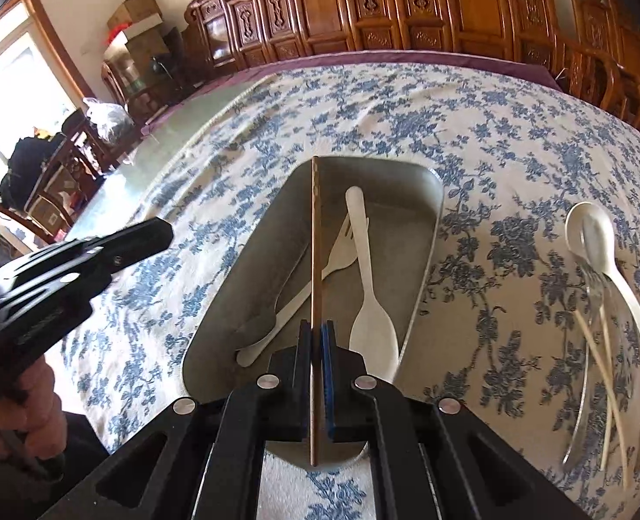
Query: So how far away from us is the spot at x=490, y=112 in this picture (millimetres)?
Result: It's 291 millimetres away.
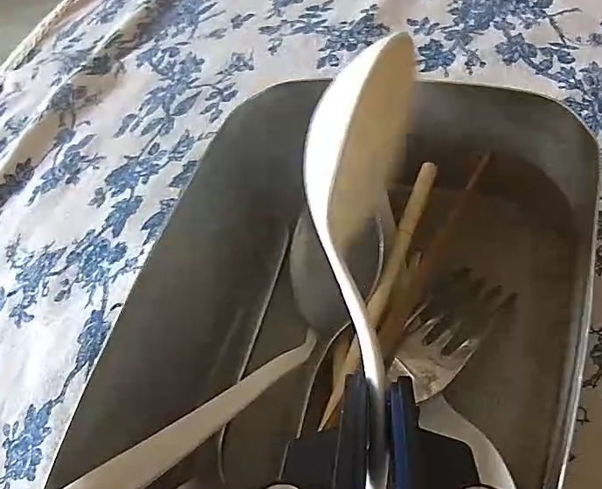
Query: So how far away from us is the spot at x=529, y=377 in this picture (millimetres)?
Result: It's 154 millimetres away.
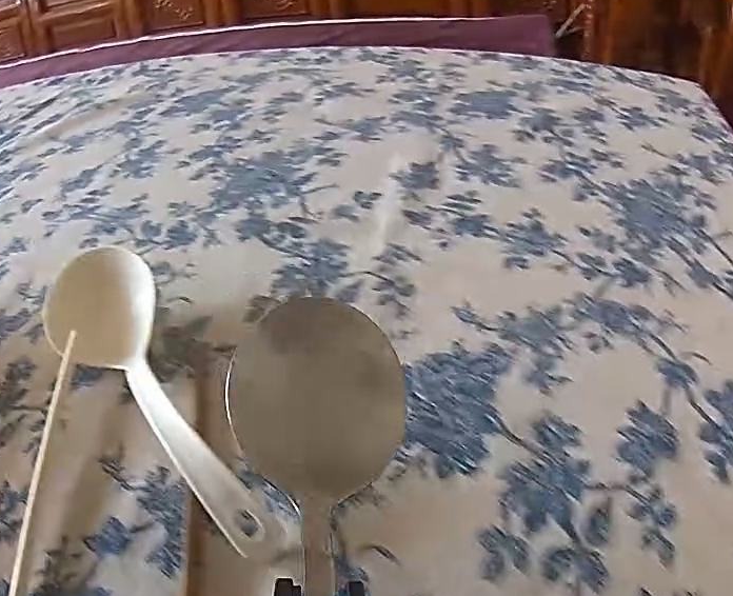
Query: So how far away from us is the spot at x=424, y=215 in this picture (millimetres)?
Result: It's 344 millimetres away.
